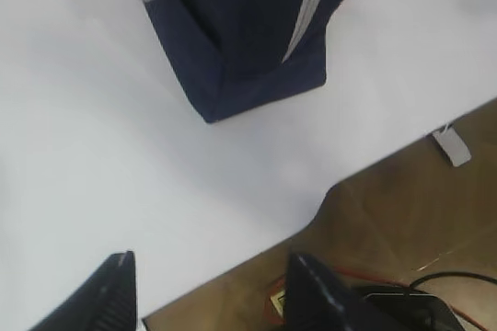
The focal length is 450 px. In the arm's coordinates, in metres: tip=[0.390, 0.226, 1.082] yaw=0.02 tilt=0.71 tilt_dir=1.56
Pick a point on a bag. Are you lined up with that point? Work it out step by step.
Bag: at (238, 24)
Going straight down, the gripper lands at: (196, 325)
Gap right in the picture ≈ 0.024 m
Gap up in the picture ≈ 0.195 m
Picture right, in the arm's axes = (cos(yaw), sin(yaw)) = (cos(0.02), sin(0.02)) = (1.000, 0.020)
Picture up, in the arm's axes = (-sin(yaw), cos(yaw)) = (-0.020, 1.000)
Move = gap right × picture right + gap up × picture up = 0.024 × (1.000, 0.020) + 0.195 × (-0.020, 1.000) = (0.020, 0.195) m
Target = tip + move = (0.390, 0.226) + (0.020, 0.195) = (0.410, 0.421) m
Length of the move = √(0.020² + 0.195²) = 0.196 m
Lined up (within 0.02 m)? 0.196 ≥ 0.02, so no
